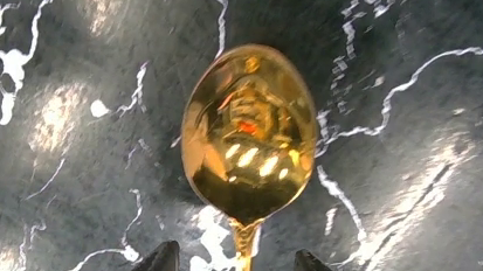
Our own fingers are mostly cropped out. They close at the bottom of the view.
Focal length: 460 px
Project the fingertip-to-gold spoon located at (248, 122) vector onto the approach axis: how long is it? Report lengths in centimeters. Just the number.

1.6

With a tolerance of 3.4 centimeters, is the gripper pointed at the gold spoon located at (248, 122)? (yes/no)

No.

